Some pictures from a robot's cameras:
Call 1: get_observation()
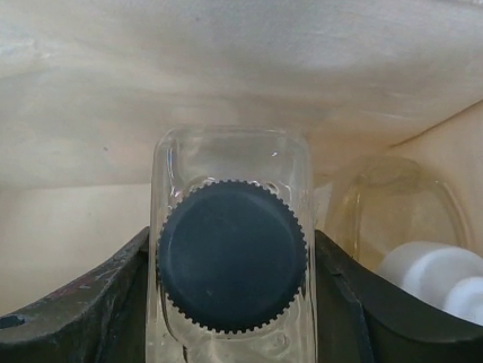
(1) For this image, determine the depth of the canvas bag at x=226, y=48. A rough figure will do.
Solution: 12 cm.
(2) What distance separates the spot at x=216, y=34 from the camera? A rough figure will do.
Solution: 11 cm.
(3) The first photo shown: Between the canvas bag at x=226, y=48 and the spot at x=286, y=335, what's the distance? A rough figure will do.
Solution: 8 cm.
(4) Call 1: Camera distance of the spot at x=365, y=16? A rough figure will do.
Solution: 9 cm.
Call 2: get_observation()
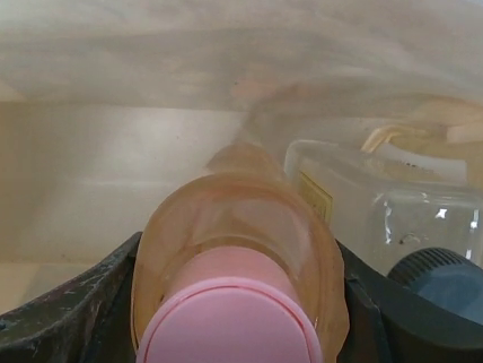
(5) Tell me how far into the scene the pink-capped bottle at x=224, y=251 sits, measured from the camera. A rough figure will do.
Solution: 9 cm.
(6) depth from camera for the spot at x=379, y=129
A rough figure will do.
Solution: 30 cm.
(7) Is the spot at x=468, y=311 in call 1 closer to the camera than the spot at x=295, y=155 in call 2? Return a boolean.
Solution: True
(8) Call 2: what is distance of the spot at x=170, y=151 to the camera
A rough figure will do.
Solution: 29 cm.
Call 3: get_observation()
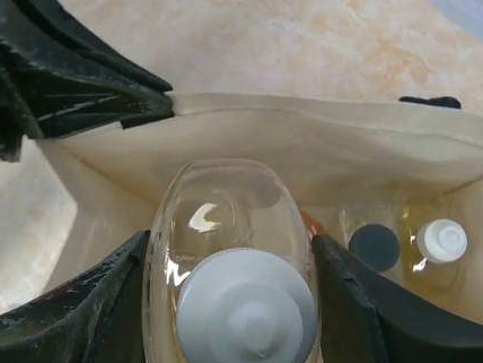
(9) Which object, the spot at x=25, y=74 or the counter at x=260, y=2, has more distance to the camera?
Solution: The counter at x=260, y=2.
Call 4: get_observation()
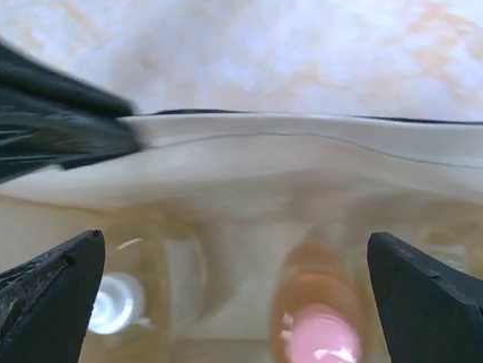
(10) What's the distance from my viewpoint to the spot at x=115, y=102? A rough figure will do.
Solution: 16 cm.
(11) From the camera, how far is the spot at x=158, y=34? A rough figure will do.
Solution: 44 cm.
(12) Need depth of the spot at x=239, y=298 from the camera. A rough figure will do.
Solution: 40 cm.
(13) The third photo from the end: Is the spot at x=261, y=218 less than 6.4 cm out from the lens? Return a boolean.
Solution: False
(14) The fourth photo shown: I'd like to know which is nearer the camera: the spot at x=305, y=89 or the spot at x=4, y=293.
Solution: The spot at x=4, y=293.
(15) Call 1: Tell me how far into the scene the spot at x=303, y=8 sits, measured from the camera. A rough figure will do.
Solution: 9 cm.
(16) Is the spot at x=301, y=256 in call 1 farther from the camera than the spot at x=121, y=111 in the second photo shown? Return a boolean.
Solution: False
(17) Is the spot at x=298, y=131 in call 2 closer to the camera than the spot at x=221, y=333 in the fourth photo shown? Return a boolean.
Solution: True
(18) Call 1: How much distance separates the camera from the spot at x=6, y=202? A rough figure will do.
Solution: 29 cm.
